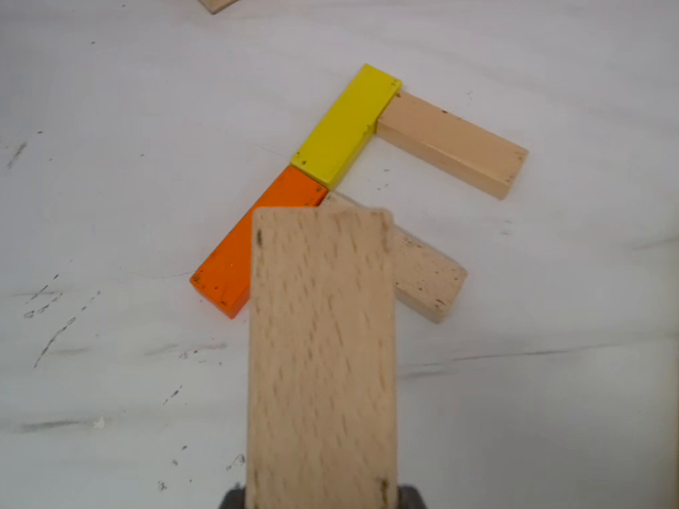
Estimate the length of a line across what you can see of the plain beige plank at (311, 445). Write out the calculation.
True size ~ 2.7 cm
Endpoints: (248, 445), (396, 446)
Apparent size = sqrt((396 - 248)**2 + (446 - 445)**2) = 148 px
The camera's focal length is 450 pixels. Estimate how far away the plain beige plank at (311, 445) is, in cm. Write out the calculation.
Distance = focal length * true size / apparent size = 450 * 2.7 / 148 = 8.2 cm
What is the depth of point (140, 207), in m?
0.282
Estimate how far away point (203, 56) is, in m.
0.335
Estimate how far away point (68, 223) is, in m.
0.278
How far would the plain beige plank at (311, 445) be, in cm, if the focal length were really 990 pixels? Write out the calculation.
Distance = focal length * true size / apparent size = 990 * 2.7 / 148 = 18.1 cm
